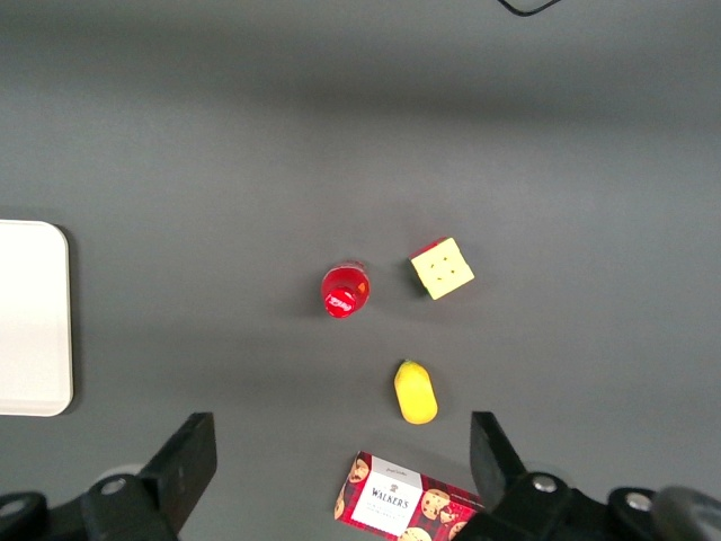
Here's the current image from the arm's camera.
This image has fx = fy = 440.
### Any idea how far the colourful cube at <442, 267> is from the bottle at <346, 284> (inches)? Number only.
5.8

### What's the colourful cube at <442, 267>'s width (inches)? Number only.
2.2

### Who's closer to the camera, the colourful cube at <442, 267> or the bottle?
bottle

